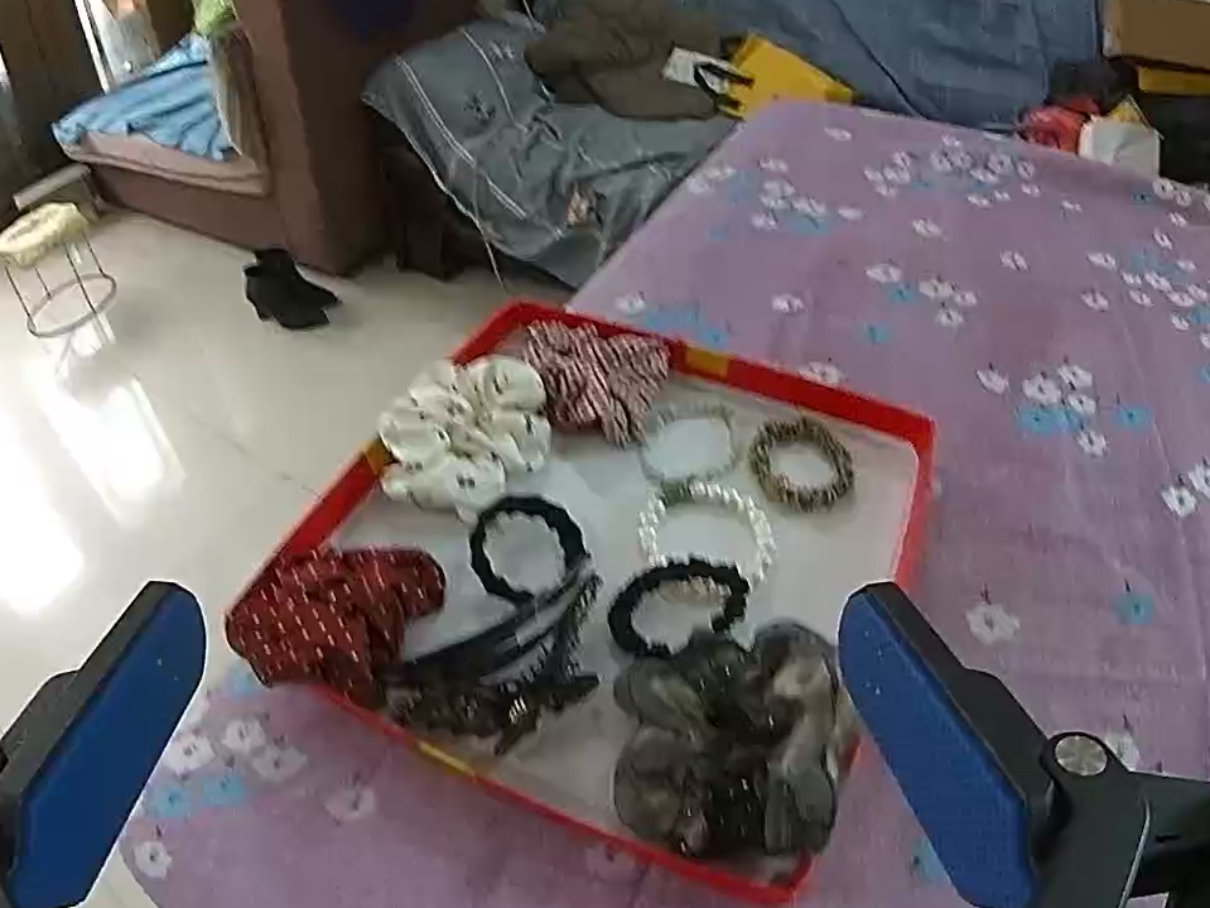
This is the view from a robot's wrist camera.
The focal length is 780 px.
Want the red tray at pixel (906, 522) farther from the image centre? Push it from which side, left or right?
left
Towing the grey scrunchie at pixel (733, 736) and the red checked scrunchie at pixel (601, 373) away from the lens together, is the grey scrunchie at pixel (733, 736) the trailing one?
yes
Asked to hand over the right-hand one of the two as seen in the picture, which would you give, the grey scrunchie at pixel (733, 736) or the white scrunchie at pixel (466, 427)?
the grey scrunchie
Of the two ends of the x-interval covering the grey scrunchie at pixel (733, 736) and the dark red scrunchie at pixel (333, 623), which, right or left, is set by the grey scrunchie at pixel (733, 736)?
right
If the lens is focused on the white scrunchie at pixel (466, 427), should I tell the photographer to turn the focus farther or nearer to sharpen the grey scrunchie at pixel (733, 736)?
nearer
